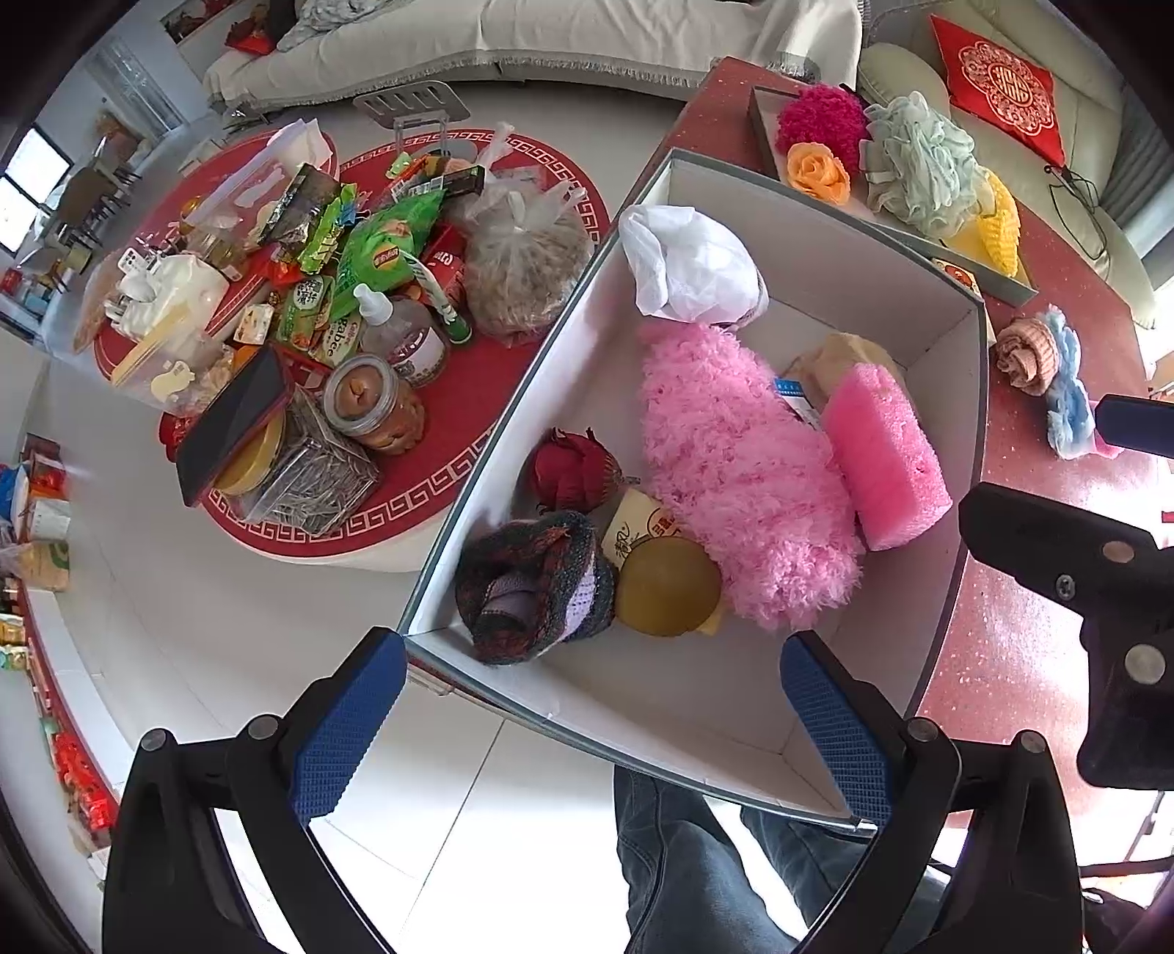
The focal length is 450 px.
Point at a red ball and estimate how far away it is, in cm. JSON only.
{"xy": [577, 470], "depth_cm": 21.0}
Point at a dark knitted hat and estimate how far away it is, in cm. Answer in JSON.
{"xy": [533, 588], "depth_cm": 16.9}
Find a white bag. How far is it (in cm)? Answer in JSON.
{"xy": [690, 265], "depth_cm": 18.1}
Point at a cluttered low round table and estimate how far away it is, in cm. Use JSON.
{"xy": [450, 422], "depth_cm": 48.7}
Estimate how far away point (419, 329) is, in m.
0.441
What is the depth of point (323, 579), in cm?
86.0
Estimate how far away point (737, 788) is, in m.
0.145
